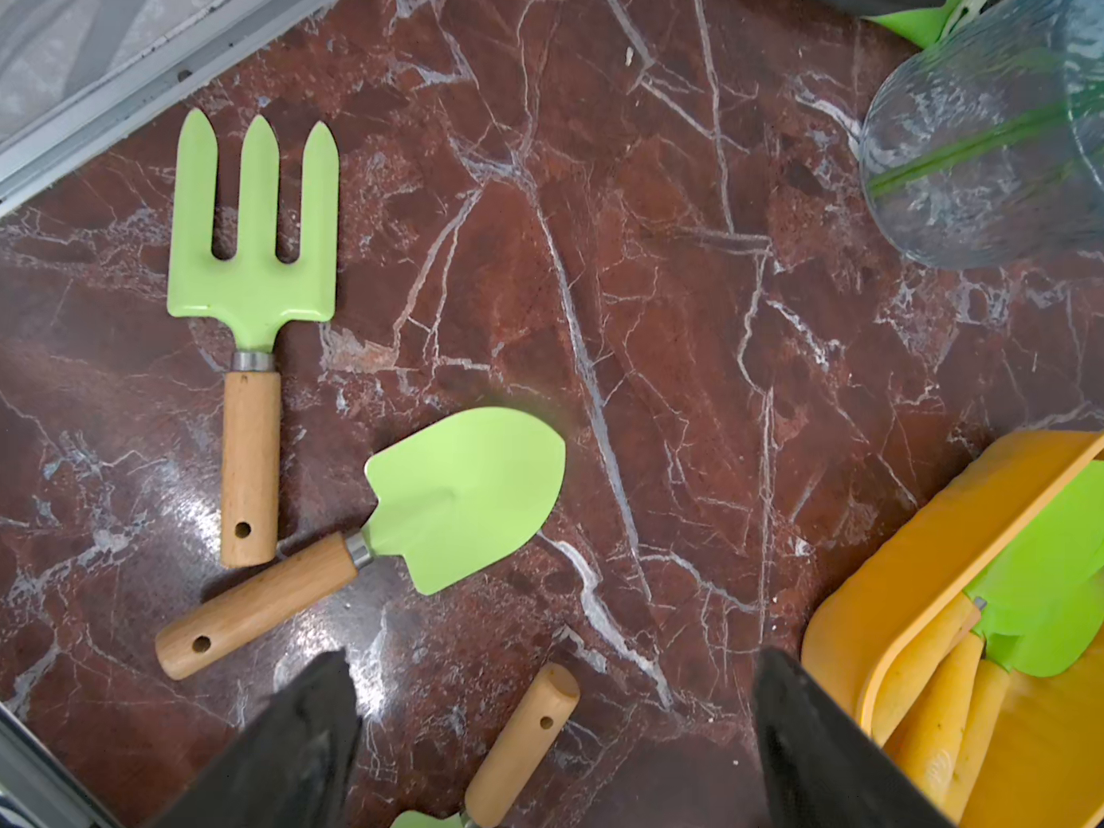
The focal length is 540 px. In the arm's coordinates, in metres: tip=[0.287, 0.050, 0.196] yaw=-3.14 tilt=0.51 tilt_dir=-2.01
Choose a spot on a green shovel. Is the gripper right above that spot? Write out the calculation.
Green shovel: pixel (466, 481)
Where the gripper would land: (468, 476)
Gap right in the picture: about -0.001 m
Gap up in the picture: about -0.003 m
Picture right, in the arm's axes = (cos(yaw), sin(yaw)) = (cos(-3.14), sin(-3.14)) = (-1.000, -0.002)
Picture up, in the arm's axes = (-sin(yaw), cos(yaw)) = (0.002, -1.000)
Move = gap right * picture right + gap up * picture up = -0.001 * (-1.000, -0.002) + (-0.003) * (0.002, -1.000) = (0.001, 0.003) m
Goal = tip + move = (0.287, 0.050) + (0.001, 0.003) = (0.288, 0.053) m
Length of the move = sqrt(0.001^2 + 0.003^2) = 0.003 m
Lined up (within 0.02 m)? 0.003 < 0.02, so yes
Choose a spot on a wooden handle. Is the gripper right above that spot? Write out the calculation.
Wooden handle: pixel (317, 570)
Where the gripper would land: (468, 476)
Gap right in the picture: about -0.069 m
Gap up in the picture: about -0.035 m
Picture right, in the arm's axes = (cos(yaw), sin(yaw)) = (cos(-3.14), sin(-3.14)) = (-1.000, -0.002)
Picture up, in the arm's axes = (-sin(yaw), cos(yaw)) = (0.002, -1.000)
Move = gap right * picture right + gap up * picture up = -0.069 * (-1.000, -0.002) + (-0.035) * (0.002, -1.000) = (0.069, 0.035) m
Goal = tip + move = (0.287, 0.050) + (0.069, 0.035) = (0.356, 0.085) m
Length of the move = sqrt(0.069^2 + 0.035^2) = 0.077 m
Lined up (within 0.02 m)? 0.077 >= 0.02, so no
